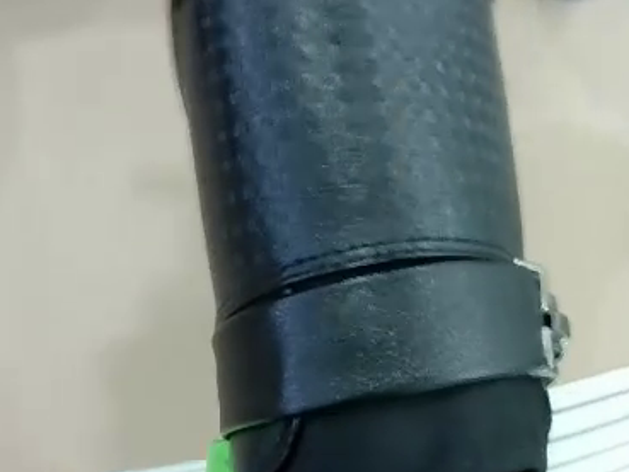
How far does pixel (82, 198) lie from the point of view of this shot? approx. 13.3 inches
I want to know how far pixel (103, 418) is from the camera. approx. 13.5 inches
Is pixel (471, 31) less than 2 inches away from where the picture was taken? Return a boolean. false
